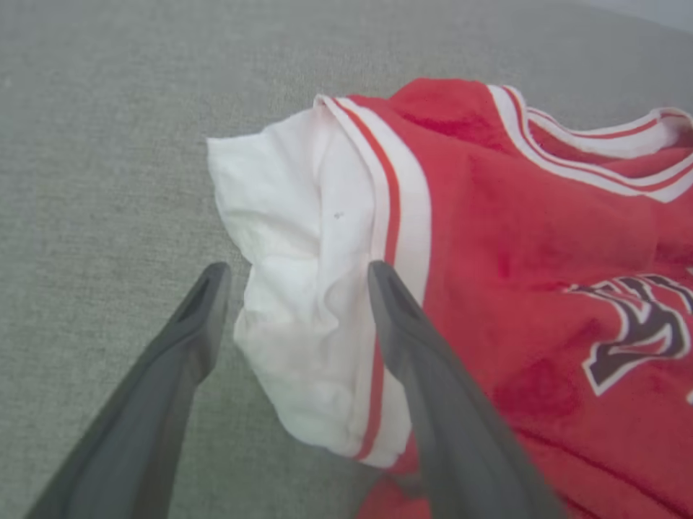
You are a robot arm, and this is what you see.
Q1. For this image, is the spot at column 283, row 402 less than 80 mm away from the camera? True or false?
A1. False

Q2. I want to know how far the spot at column 90, row 94 is from the spot at column 283, row 402. No need to be exact. Tell me briefly.
A2. Close to 180 mm.

Q3. Which is nearest the camera out of the spot at column 568, row 249 and the spot at column 629, row 46? Answer in a sentence.
A3. I'd say the spot at column 568, row 249.

